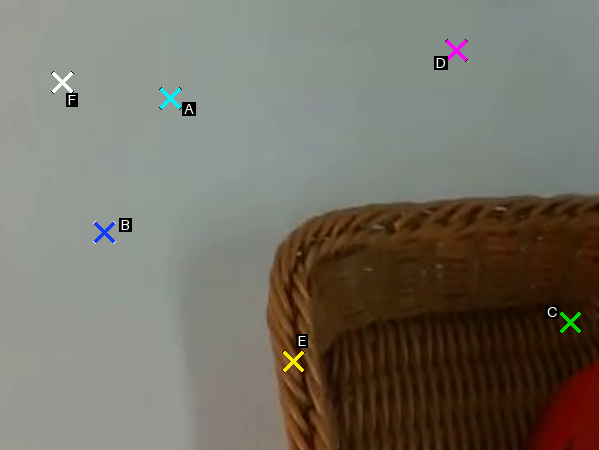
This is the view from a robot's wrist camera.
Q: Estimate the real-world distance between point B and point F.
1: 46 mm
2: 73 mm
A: 2
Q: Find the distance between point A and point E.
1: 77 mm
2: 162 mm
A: 2
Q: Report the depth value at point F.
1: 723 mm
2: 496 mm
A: 2
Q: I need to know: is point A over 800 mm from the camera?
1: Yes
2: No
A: 2
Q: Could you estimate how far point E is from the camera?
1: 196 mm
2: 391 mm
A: 2
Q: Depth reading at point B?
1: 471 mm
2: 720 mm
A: 1
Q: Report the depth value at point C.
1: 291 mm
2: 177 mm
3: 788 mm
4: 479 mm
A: 4
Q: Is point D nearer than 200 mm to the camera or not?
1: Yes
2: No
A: 2
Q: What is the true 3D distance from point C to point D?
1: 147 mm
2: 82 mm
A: 1
